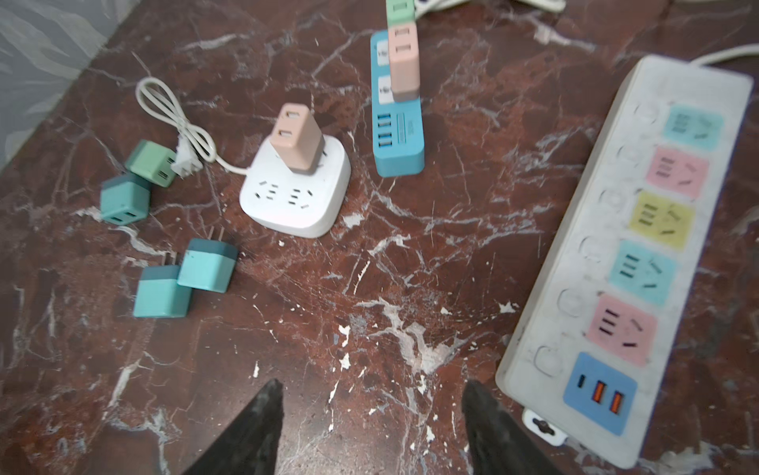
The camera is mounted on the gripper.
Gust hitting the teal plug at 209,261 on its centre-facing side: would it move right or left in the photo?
left
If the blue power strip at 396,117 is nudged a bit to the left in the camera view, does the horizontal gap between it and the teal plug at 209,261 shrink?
yes
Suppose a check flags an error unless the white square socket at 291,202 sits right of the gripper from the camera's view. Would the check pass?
no
